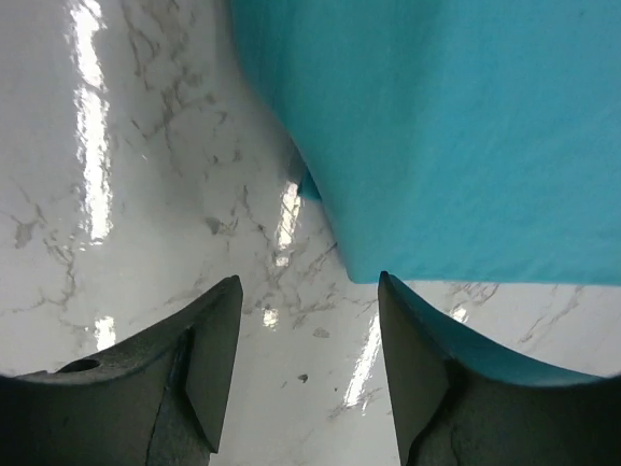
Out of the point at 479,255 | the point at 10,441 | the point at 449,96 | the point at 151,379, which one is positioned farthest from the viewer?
the point at 479,255

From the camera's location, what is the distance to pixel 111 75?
0.449 feet

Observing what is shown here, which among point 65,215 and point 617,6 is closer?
point 65,215

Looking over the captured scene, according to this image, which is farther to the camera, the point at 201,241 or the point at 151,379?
the point at 201,241

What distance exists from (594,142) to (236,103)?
181mm

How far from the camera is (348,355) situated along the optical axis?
243mm

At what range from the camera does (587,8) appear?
0.172m

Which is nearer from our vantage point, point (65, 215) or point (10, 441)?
point (10, 441)

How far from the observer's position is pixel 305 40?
147mm

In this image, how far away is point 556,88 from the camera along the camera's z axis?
0.616ft

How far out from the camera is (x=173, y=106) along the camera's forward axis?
0.147m

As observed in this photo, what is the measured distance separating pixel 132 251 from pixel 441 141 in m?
0.139

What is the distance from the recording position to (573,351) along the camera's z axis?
31.5 cm

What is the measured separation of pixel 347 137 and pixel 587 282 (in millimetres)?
207

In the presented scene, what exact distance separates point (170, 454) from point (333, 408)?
0.668ft

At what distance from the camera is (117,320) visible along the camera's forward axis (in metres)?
0.186

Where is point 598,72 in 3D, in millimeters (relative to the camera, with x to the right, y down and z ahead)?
(131, -73, 190)

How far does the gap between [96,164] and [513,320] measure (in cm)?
25.5

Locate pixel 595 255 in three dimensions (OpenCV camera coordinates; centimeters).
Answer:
(17.8, 1.4, 26.0)

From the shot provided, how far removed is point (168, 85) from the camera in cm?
14.3

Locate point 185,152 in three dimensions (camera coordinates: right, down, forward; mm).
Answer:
(-46, -30, 157)

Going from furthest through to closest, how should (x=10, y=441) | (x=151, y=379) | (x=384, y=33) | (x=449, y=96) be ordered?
(x=449, y=96), (x=384, y=33), (x=151, y=379), (x=10, y=441)

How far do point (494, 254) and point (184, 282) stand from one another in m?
0.165
